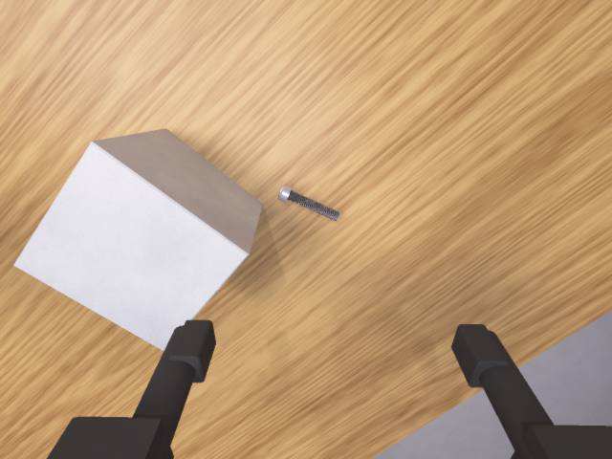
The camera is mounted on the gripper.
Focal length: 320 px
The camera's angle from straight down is 21°.
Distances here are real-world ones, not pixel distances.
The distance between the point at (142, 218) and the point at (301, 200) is 111 mm.
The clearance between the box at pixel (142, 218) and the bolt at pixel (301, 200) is 13 mm.
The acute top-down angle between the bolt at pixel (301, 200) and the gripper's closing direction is 25°.
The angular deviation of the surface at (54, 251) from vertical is 90°.
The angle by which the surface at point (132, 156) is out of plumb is 0°.
